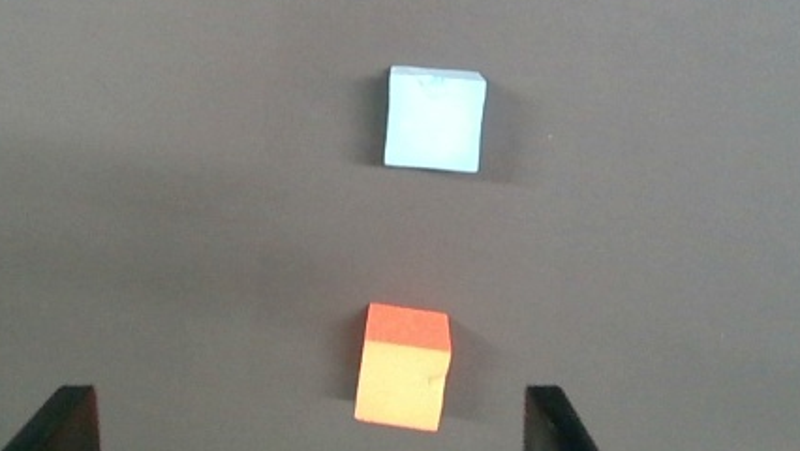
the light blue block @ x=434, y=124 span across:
2.3 in
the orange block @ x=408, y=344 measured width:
2.3 in
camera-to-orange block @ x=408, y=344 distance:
20.1 in
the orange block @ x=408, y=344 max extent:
3.4 in
